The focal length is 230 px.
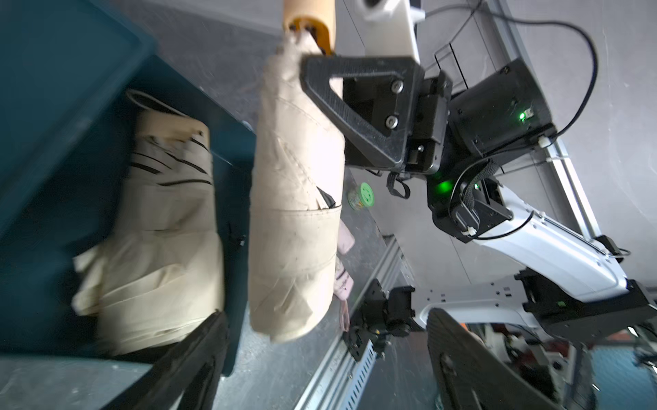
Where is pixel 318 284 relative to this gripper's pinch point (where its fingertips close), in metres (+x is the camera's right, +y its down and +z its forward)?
(-0.005, -0.011, 0.014)

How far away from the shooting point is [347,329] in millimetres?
517

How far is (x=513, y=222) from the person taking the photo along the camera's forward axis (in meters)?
0.256

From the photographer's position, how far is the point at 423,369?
0.708 m

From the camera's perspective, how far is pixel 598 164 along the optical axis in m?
0.510

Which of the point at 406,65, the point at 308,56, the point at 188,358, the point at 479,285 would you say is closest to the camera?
the point at 188,358

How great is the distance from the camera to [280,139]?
0.105 meters

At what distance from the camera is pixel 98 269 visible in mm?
147

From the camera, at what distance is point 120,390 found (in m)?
0.249

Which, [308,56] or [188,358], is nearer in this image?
[188,358]

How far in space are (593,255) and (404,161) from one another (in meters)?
0.305

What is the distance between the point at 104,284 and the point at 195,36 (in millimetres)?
496

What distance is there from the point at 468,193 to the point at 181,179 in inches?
10.02

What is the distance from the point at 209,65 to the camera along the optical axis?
0.469 meters

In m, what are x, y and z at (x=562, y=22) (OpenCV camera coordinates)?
(0.482, -0.334, 0.470)

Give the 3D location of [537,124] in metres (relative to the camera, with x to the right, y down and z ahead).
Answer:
(0.170, -0.054, 0.186)

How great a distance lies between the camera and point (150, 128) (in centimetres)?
18.7

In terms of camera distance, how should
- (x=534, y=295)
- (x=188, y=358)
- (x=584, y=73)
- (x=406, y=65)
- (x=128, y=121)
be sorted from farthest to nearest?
1. (x=584, y=73)
2. (x=534, y=295)
3. (x=128, y=121)
4. (x=406, y=65)
5. (x=188, y=358)

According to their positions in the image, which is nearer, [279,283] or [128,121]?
[279,283]

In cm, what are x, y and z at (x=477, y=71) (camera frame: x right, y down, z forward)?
(37.3, -29.1, 57.3)

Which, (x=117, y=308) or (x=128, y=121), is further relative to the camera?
(x=128, y=121)

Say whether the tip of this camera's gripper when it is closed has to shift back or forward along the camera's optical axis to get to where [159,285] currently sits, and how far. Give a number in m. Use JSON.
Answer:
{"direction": "forward", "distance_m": 0.049}

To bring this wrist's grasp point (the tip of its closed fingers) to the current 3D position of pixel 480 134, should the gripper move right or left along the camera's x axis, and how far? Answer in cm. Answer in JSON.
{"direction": "right", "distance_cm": 13.2}

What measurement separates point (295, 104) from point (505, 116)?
0.598 ft

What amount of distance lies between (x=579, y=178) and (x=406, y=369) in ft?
2.044

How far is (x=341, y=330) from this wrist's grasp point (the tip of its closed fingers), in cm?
48.0

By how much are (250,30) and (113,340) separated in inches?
26.59
